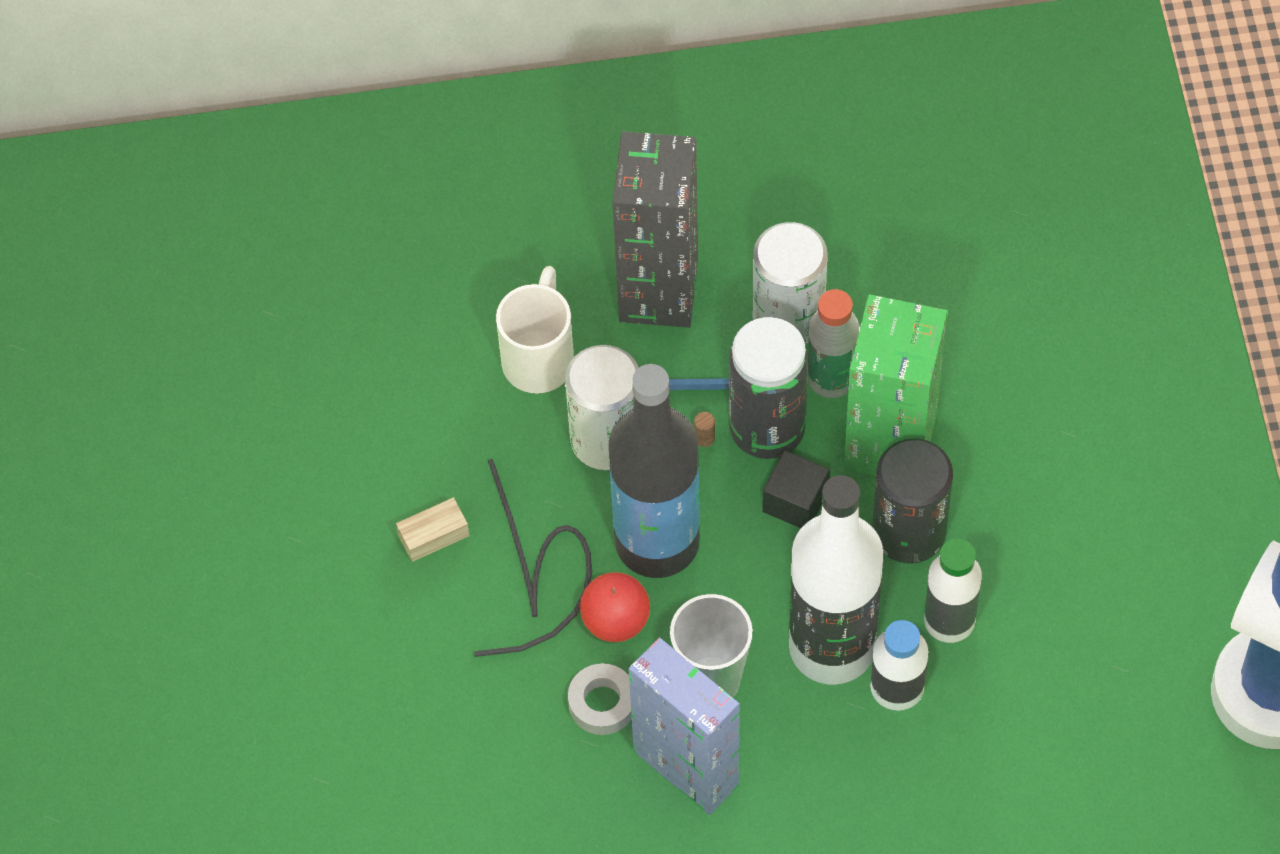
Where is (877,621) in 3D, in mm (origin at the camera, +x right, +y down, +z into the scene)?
(204, 167, 3164)

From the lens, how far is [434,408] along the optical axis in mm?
3343

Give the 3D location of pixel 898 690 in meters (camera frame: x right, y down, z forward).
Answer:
(0.222, 0.226, 3.158)

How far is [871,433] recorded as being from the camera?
3231 millimetres

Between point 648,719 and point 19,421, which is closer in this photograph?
point 648,719

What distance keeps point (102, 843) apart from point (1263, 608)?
1005 millimetres

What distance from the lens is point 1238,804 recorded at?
314.9cm

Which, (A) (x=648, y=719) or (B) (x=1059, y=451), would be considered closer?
(A) (x=648, y=719)

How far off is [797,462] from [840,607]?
0.229 m

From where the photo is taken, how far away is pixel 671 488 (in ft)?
10.199

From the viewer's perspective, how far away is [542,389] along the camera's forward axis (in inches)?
131.59

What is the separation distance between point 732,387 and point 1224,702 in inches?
19.91

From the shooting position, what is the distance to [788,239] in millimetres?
3276

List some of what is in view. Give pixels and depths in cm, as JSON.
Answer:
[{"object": "bottle", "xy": [654, 481], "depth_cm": 309.3}, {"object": "jar", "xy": [768, 388], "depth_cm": 319.3}]

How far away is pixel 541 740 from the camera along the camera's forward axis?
319.1 centimetres

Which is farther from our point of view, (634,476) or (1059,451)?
(1059,451)

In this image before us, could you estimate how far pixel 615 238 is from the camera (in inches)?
127.74

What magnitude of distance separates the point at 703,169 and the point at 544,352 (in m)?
0.285
